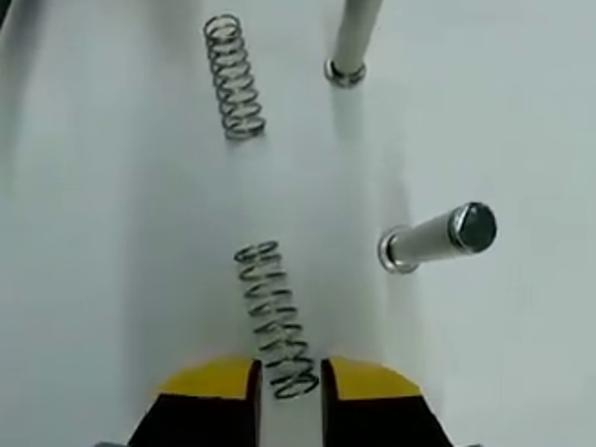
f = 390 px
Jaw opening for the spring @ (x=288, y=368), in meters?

0.016

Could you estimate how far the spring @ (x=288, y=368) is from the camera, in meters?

0.122

